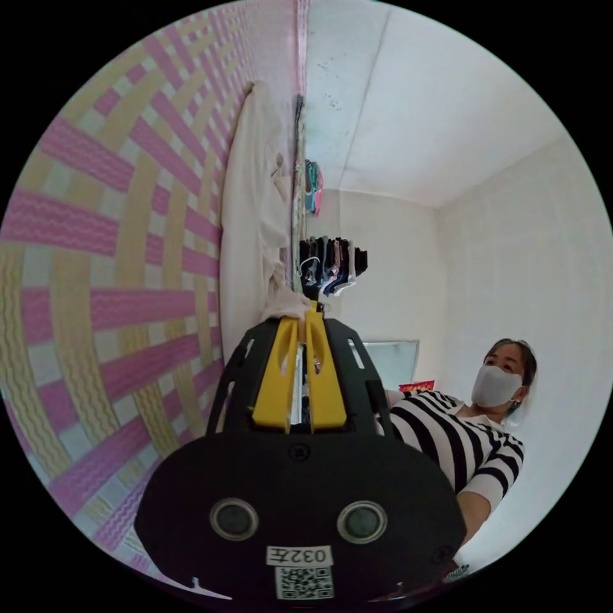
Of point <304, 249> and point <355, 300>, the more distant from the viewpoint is point <355, 300>.
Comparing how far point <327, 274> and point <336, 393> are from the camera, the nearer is point <336, 393>.
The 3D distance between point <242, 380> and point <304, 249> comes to 1.21 m.
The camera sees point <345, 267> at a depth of 1.23 m.
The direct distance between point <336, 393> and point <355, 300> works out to 3.04 m.
